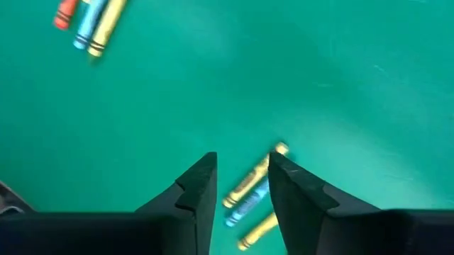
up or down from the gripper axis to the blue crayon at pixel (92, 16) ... Up
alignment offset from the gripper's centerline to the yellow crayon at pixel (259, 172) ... Right: 1.7 cm / down: 4.9 cm
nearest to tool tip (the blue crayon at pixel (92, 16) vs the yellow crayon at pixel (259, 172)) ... The yellow crayon
